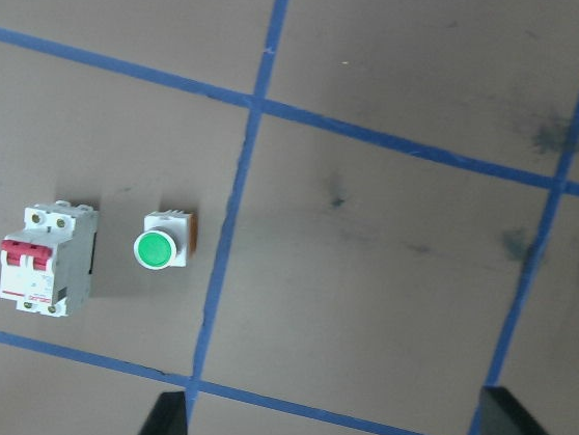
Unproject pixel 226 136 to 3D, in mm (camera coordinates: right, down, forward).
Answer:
(-48, -62, 371)

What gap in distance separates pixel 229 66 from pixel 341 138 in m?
0.10

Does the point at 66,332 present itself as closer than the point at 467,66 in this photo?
No

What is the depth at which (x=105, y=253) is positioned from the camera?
38.6cm

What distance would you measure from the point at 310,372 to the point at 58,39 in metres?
0.33

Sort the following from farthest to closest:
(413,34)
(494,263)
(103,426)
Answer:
(103,426) → (494,263) → (413,34)

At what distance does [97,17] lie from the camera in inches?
14.12

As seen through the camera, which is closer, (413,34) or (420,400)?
(413,34)

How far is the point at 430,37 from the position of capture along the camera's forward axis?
0.36m

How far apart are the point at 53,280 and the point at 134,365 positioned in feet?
0.38

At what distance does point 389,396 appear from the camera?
1.319 feet

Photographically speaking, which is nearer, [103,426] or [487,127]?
[487,127]

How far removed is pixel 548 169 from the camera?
37.2 cm

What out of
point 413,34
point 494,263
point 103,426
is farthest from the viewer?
point 103,426

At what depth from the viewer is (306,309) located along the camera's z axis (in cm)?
39.1

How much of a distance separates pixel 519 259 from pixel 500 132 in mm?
102

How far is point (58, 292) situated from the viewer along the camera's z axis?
333 mm

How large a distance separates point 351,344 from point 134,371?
182mm

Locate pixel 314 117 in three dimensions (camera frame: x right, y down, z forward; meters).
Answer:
(0.019, -0.076, 0.368)

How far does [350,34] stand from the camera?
0.36 m

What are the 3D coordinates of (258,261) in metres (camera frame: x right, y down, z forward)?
(-0.025, 0.035, 0.385)

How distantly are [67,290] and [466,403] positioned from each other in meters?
0.33

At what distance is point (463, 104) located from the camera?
366 mm
